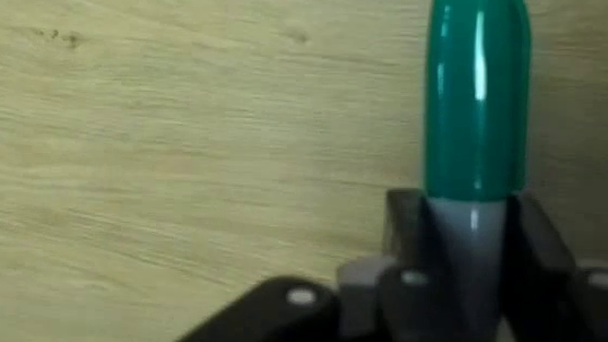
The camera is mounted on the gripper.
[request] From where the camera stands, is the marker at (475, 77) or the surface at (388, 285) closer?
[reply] The surface at (388, 285)
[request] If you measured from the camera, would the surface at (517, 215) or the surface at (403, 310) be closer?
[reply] The surface at (403, 310)
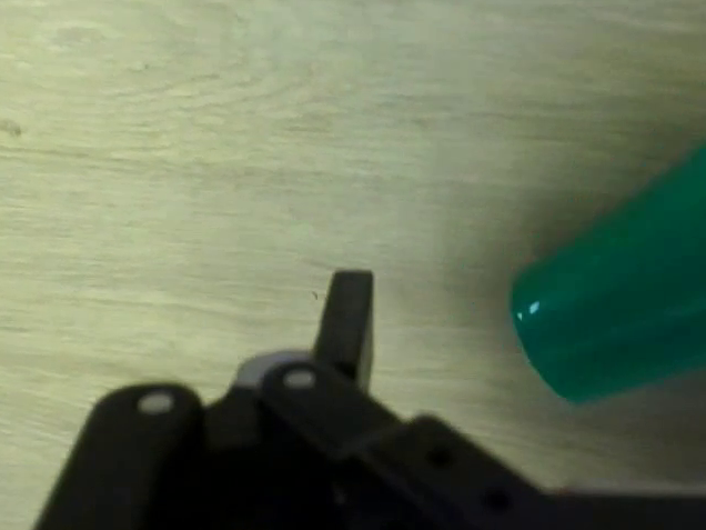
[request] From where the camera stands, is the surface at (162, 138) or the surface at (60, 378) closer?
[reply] The surface at (162, 138)
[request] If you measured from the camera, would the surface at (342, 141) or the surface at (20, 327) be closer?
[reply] The surface at (342, 141)
